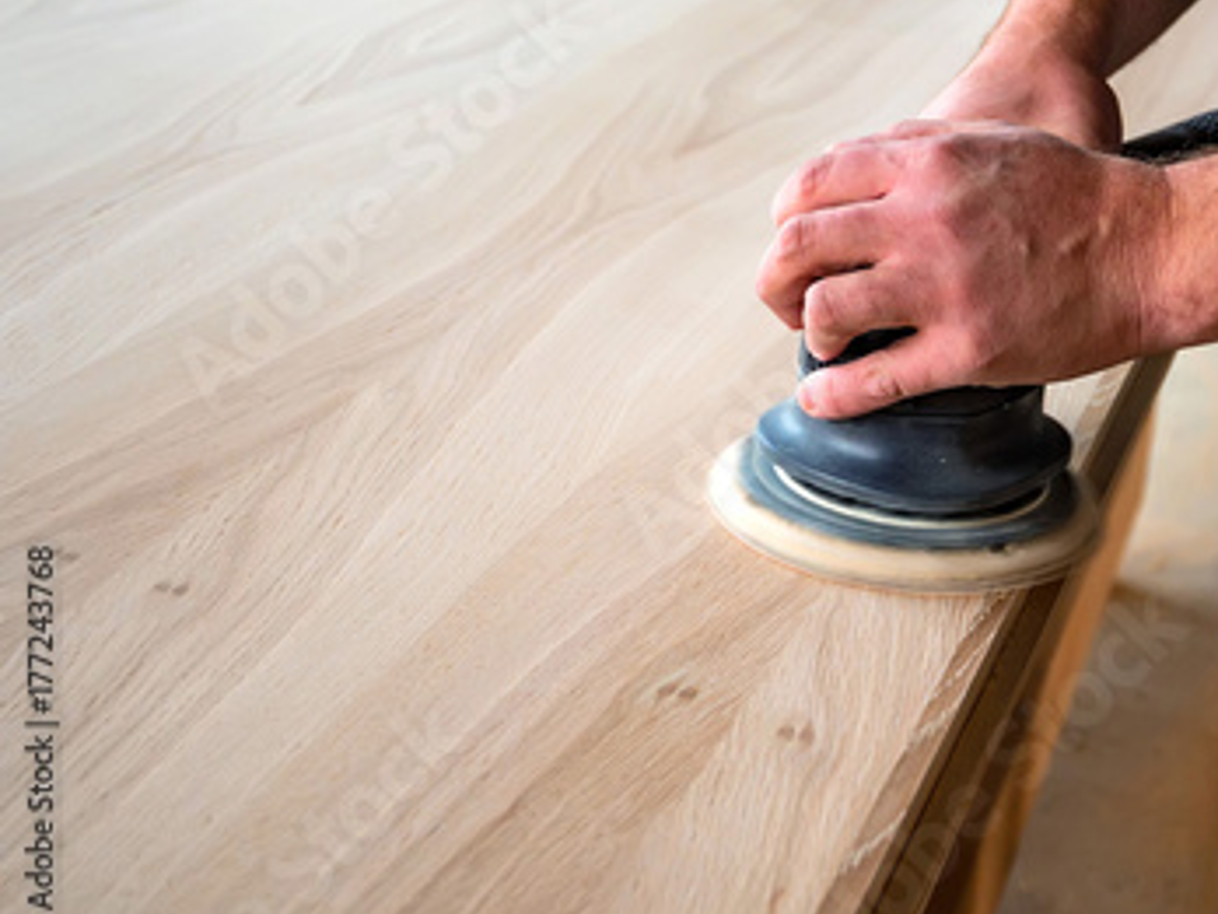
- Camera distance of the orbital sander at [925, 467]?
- ~36.9 in
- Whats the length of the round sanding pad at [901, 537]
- ~5.9 in
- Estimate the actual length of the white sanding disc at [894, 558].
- ~5.6 in
